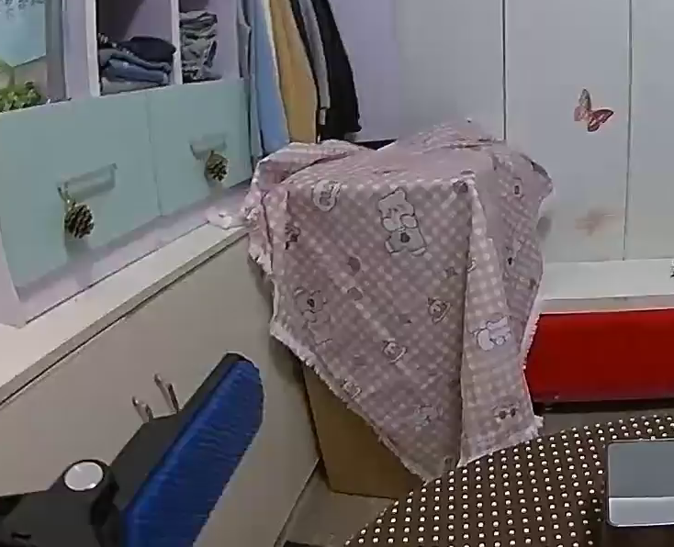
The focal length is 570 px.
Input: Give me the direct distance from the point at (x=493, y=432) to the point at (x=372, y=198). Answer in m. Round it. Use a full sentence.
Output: The distance separating the point at (x=493, y=432) and the point at (x=372, y=198) is roughly 0.52 m.
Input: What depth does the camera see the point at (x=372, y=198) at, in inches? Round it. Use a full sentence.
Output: The point at (x=372, y=198) has a depth from the camera of 43 in.
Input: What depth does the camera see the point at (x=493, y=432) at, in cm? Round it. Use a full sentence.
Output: The z-distance from the camera to the point at (x=493, y=432) is 106 cm.
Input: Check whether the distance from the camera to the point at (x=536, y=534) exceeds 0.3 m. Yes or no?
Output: yes
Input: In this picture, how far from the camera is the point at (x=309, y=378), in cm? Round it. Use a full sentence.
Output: The point at (x=309, y=378) is at a depth of 133 cm.
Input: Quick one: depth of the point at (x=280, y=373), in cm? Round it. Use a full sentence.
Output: The camera is separated from the point at (x=280, y=373) by 126 cm.
